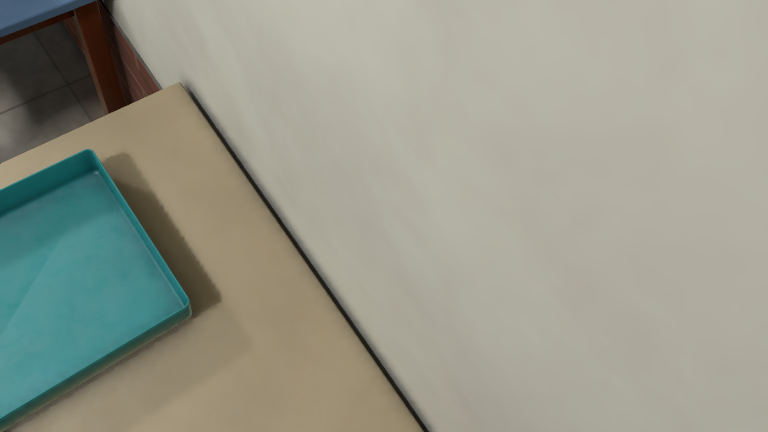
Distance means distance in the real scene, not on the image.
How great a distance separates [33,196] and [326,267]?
19.91 inches

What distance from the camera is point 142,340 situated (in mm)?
1056

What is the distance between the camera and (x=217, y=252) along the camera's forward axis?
1176 mm

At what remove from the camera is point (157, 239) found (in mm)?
1163

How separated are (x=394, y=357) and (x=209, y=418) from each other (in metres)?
0.310

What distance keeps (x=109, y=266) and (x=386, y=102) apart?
671mm

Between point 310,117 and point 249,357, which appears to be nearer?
point 310,117

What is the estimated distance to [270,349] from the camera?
1.132 metres

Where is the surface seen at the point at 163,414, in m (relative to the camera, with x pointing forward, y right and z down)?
(1.061, -0.347, 0.313)

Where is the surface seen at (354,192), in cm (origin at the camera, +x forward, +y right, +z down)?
(87.5, -3.8, -3.1)

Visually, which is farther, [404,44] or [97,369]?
[97,369]

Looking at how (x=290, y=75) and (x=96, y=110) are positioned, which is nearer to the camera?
(x=290, y=75)

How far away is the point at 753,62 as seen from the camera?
34.2 cm

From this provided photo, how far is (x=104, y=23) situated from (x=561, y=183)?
144.4 centimetres

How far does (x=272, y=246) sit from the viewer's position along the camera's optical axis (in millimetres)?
1200

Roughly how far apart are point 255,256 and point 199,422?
290mm

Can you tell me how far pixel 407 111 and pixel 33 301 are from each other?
29.99 inches

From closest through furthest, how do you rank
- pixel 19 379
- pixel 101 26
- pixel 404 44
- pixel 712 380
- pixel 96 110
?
pixel 712 380 → pixel 404 44 → pixel 19 379 → pixel 101 26 → pixel 96 110

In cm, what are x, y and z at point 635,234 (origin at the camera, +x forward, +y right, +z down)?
(47.9, 17.9, 1.3)

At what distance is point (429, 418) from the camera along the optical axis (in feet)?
3.643

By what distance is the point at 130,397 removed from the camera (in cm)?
106.0

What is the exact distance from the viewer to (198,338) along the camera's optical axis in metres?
1.115

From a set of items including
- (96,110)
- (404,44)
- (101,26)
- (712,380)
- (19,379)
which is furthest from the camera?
(96,110)
